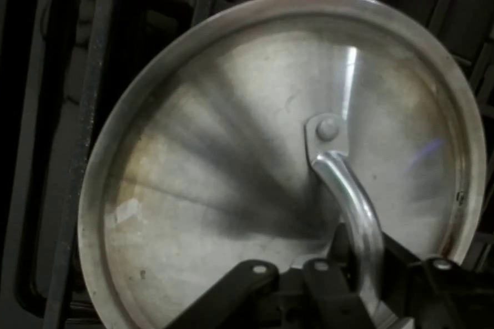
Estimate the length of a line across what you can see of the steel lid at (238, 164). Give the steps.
Real size ≈ 18.0 cm
Endpoints: (79, 209), (473, 98)
Size in the image = √((473 - 79)² + (209 - 98)²) = 409 px
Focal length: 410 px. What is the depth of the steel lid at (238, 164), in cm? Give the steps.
Depth = focal length · real size / size in the image = 410 · 18.0 / 409 = 18.0 cm
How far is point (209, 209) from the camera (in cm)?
17.1
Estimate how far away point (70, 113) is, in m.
0.260
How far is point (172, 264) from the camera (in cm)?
17.6
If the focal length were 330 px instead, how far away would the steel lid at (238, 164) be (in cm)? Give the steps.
Depth = focal length · real size / size in the image = 330 · 18.0 / 409 = 14.5 cm
